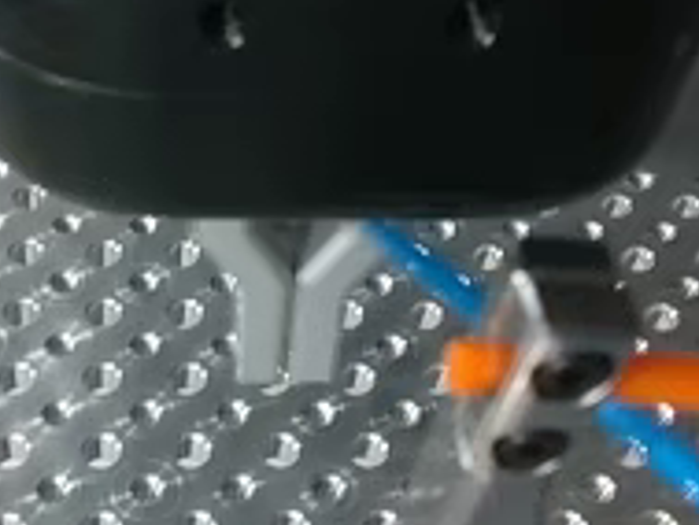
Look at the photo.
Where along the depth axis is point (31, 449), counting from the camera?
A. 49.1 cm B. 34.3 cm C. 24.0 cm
C.
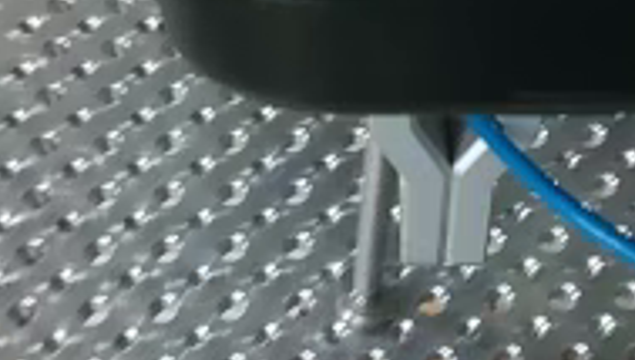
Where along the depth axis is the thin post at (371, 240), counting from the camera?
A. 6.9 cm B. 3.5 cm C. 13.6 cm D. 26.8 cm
D.
